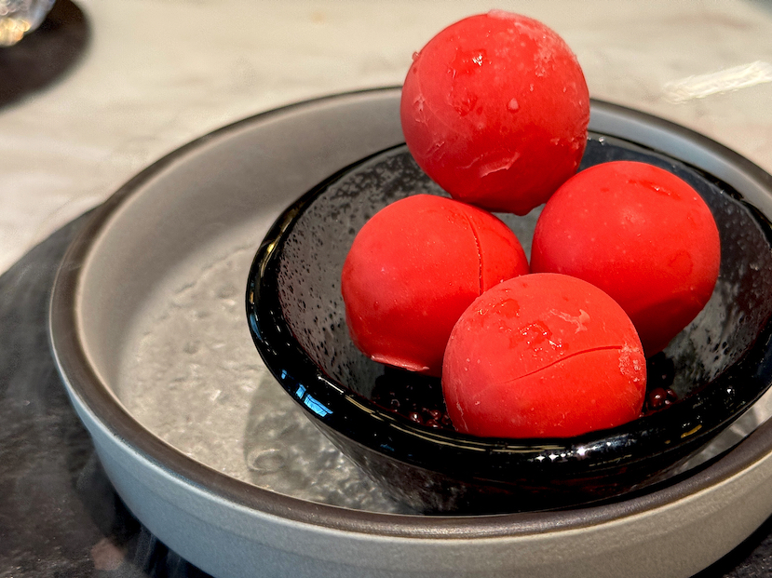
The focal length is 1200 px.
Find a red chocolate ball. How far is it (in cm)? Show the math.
Pixel: (496, 111)
Edge pixels: (471, 17), (524, 212)
Apparent span = sqrt((524 - 471)^2 + (212 - 17)^2) = 202 px
True span: about 4.3 cm
Distance = focal length * true span / apparent span = 1200 * 4.3 / 202 = 25.5 cm
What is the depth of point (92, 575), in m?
0.246
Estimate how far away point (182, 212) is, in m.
0.317
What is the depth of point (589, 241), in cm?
24.7
